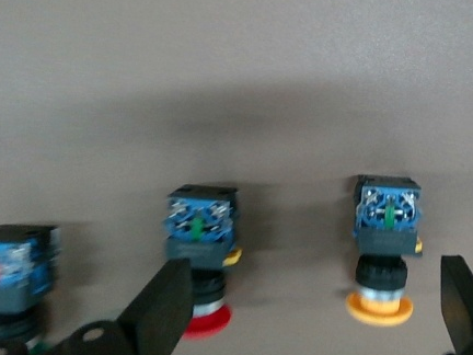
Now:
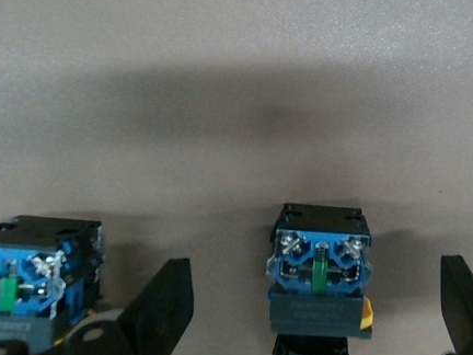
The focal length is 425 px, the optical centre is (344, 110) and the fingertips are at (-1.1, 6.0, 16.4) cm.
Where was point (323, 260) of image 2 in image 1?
[392, 206]
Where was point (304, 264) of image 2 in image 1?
[380, 209]
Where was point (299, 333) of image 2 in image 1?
[376, 253]
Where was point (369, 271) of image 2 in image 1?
[420, 214]
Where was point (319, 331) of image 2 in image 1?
[389, 252]
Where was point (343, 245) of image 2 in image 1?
[403, 197]
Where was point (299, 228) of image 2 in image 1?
[376, 185]
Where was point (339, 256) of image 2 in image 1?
[402, 204]
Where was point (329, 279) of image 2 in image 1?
[395, 218]
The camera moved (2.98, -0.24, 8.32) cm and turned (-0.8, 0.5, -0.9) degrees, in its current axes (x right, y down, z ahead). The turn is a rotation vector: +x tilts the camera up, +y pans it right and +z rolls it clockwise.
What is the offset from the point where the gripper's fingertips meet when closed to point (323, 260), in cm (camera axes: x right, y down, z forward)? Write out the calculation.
Match in image 1: (392, 206)
Lens distortion: small
Without the rotation = (392, 206) rotated by (0.8, -0.5, 0.9) degrees = (387, 200)
Shift in x = 387 − 323 = 64 px
Pixels from centre = 387 − 344 = 43 px
Depth = (focal length × move right − pixels from centre × move ahead) / shift = (425 × 2.98 − 43 × 8.32) / 64 = (1266.5 − 357.76) / 64 = 908.74 / 64 = 14.2 cm
Right of the camera = (x − centre x) × depth / focal length = (323 − 344) × 14.2 / 425 = -0.7 cm
Down from the camera = (y − centre y) × depth / focal length = (260 − 110) × 14.2 / 425 = 5.0 cm
From the fingertips = (right, down, depth) − fingertips = (-0.7, 5.0, 14.2) − (-1.1, 6.0, 16.4) = (0.4, -1.0, -2.2) cm
Is that point where the fingertips would close? maybe
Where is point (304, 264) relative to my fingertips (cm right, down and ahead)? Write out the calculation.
Match in image 1: (380, 209)
Lens distortion: small
Without the rotation = (380, 209) rotated by (0.8, -0.5, 0.9) degrees = (375, 203)
Shift in x = 375 − 304 = 71 px
Pixels from centre = 375 − 344 = 31 px
Depth = (focal length × move right − pixels from centre × move ahead) / shift = (425 × 2.98 − 31 × 8.32) / 71 = (1266.5 − 257.92) / 71 = 1008.58 / 71 = 14.2 cm
Right of the camera = (x − centre x) × depth / focal length = (304 − 344) × 14.2 / 425 = -1.3 cm
Down from the camera = (y − centre y) × depth / focal length = (264 − 110) × 14.2 / 425 = 5.1 cm
From the fingertips = (right, down, depth) − fingertips = (-1.3, 5.1, 14.2) − (-1.1, 6.0, 16.4) = (-0.2, -0.9, -2.2) cm
Is that point where the fingertips would close? maybe
